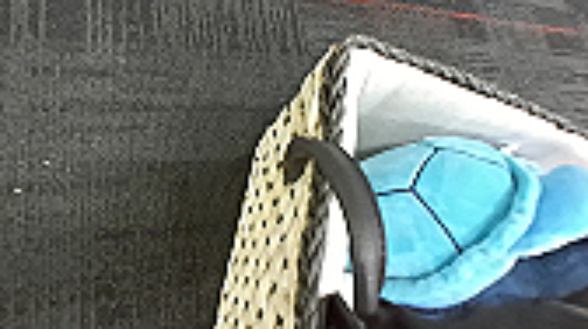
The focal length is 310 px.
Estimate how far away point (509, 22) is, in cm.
57.9
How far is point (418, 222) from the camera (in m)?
0.180
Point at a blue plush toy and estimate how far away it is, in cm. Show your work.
Location: (477, 215)
Opposite edges: (469, 140), (492, 282)
Size in pixels = √((492 − 469)² + (282 − 140)²) = 144 px
True size ≈ 8.7 cm
Distance = focal length × true size / size in pixels = 310 × 8.7 / 144 = 18.7 cm
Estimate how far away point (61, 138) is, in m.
0.278
